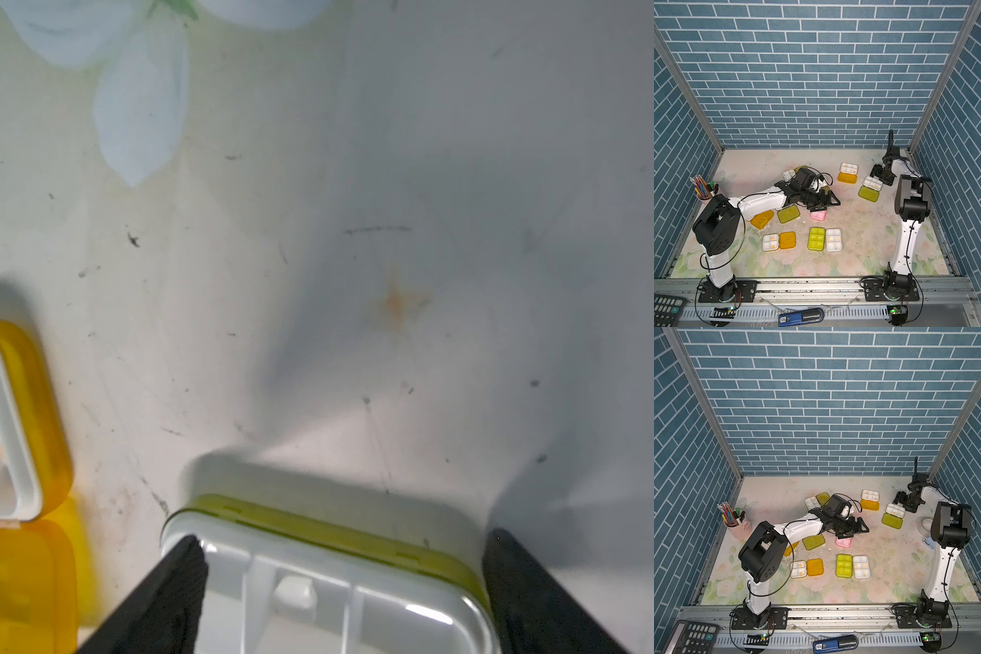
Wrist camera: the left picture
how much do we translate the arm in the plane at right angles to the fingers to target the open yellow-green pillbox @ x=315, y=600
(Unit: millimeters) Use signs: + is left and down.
[+6, +23]
